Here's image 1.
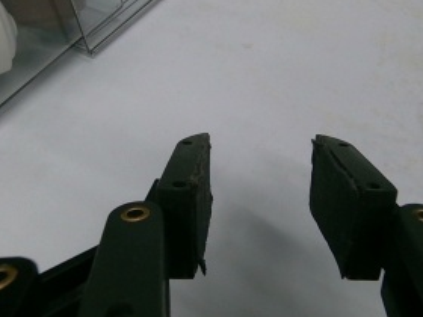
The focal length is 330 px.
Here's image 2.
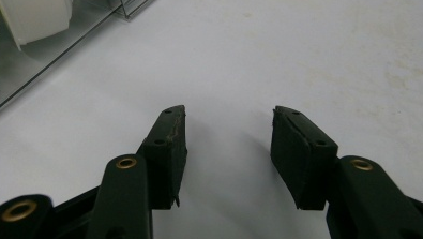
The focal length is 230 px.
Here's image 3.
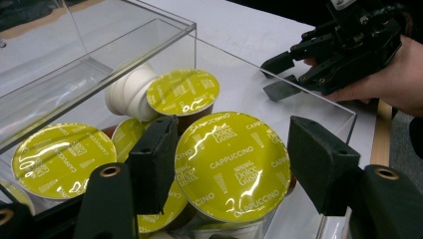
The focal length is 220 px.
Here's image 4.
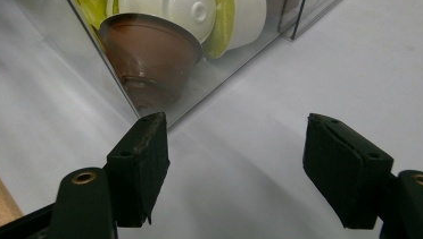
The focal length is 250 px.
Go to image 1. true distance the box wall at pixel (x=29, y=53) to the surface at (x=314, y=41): 15 cm
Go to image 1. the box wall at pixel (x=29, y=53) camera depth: 17 cm
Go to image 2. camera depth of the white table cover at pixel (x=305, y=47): 15 cm
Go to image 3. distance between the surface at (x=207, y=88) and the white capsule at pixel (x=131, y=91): 6 cm
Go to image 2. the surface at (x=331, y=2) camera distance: 18 cm
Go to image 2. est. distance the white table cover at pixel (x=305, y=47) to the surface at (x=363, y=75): 4 cm
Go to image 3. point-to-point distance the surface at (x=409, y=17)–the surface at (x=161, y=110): 26 cm
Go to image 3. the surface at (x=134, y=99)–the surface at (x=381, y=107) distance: 32 cm
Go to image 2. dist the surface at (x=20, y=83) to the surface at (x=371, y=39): 22 cm
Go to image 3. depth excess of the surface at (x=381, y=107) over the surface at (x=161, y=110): 15 cm
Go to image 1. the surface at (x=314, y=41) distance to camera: 19 cm
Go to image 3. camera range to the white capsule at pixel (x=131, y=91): 16 cm
